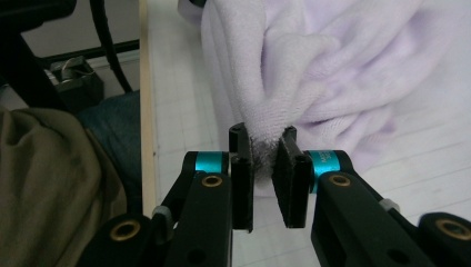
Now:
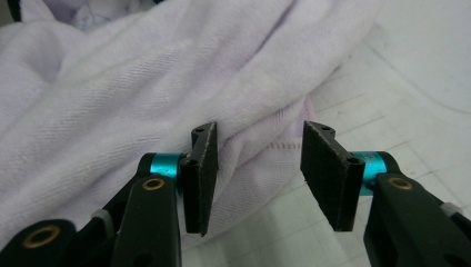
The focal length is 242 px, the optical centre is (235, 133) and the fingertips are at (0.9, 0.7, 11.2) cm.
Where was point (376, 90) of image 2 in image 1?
[438, 105]
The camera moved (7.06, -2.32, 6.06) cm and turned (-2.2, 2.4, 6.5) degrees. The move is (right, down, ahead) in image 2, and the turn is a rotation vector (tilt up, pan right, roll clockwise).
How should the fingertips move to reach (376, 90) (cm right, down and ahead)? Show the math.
Same point in image 1: (438, 105)
Lens distortion: too large to triangulate
Estimated depth ≈ 15.3 cm
Right of the camera = (x - centre x) × depth / focal length = (376 - 235) × 15.3 / 242 = 8.9 cm
Down from the camera = (y - centre y) × depth / focal length = (90 - 133) × 15.3 / 242 = -2.7 cm
From the fingertips = (right, down, depth) - fingertips = (8.9, -2.7, 15.3) - (0.9, 0.7, 11.2) = (8.0, -3.4, 4.1) cm
Would closing now pinch that exact spot? no
